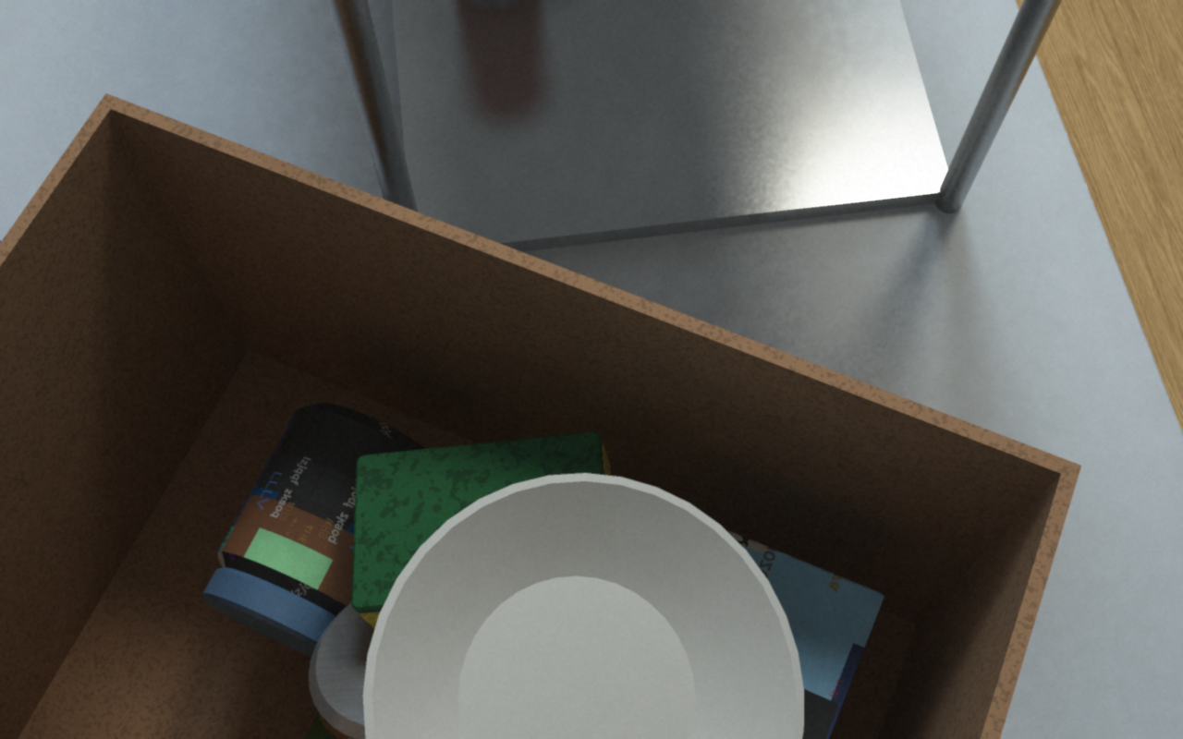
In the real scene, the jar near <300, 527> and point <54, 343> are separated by 12.2 cm, point to point.
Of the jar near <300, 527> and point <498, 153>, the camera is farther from point <498, 153>.
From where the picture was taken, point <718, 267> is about 71.9 cm away.
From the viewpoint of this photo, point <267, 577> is 53.9 cm away.
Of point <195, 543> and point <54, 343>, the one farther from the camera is point <195, 543>.
